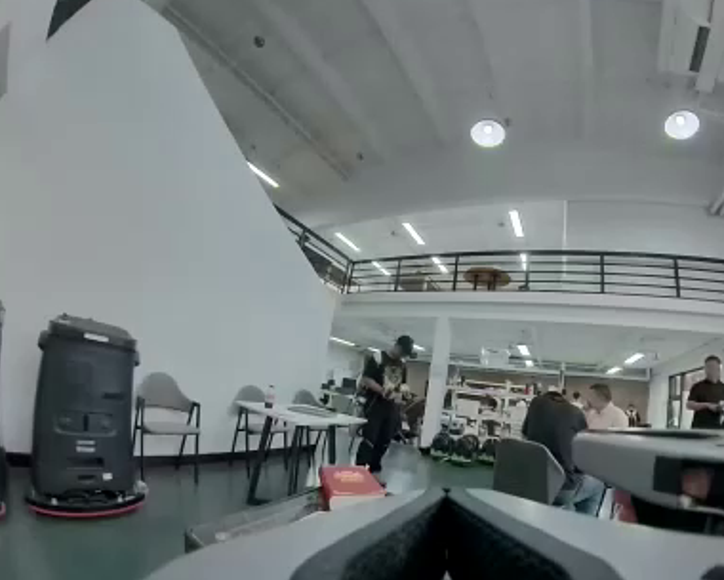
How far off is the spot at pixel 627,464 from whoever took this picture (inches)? 4.0 in
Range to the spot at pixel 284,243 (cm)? 331.1 cm
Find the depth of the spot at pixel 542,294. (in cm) 374.7 cm
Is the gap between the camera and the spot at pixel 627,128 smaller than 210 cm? no
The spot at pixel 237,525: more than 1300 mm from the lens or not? no
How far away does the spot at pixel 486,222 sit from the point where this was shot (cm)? 665.3 cm
